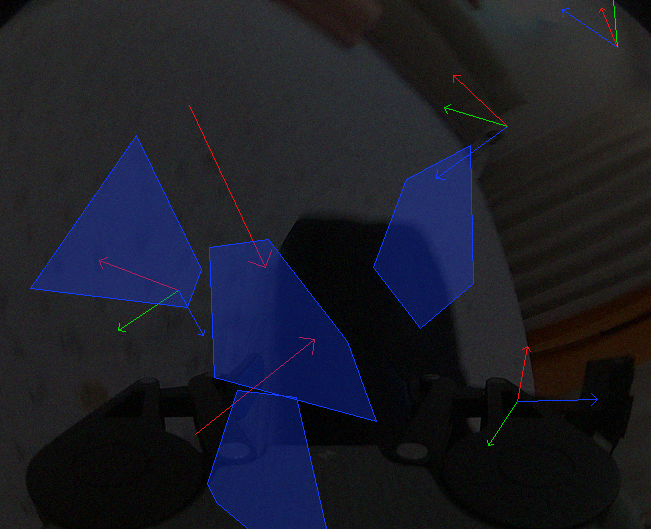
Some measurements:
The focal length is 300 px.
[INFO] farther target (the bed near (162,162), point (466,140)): point (466,140)
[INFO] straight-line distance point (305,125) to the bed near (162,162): 260 millimetres
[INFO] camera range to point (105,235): 181 millimetres
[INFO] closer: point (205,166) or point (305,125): point (205,166)
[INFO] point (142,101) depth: 228 millimetres
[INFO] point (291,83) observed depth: 443 millimetres
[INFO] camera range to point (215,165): 275 millimetres
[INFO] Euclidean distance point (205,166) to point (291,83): 302 millimetres
